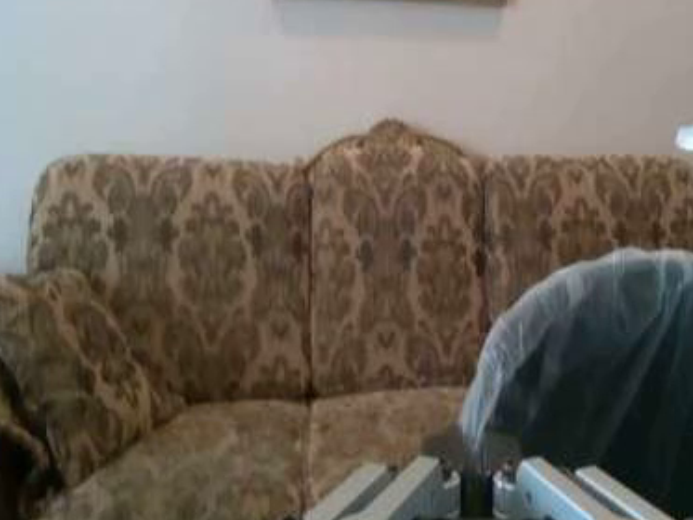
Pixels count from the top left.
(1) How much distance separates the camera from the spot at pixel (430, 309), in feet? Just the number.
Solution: 5.8
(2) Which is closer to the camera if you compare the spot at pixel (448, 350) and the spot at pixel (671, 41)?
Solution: spot at pixel (448, 350)
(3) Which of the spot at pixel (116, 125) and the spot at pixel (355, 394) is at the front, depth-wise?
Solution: spot at pixel (355, 394)
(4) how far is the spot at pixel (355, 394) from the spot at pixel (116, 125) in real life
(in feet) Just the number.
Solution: 3.3
